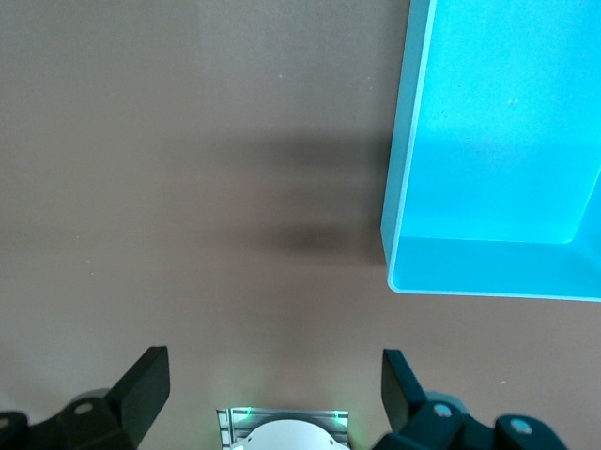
**how far the cyan plastic bin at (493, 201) from gripper fingers
(Unit: cm) Roughly is fine.**
33 cm

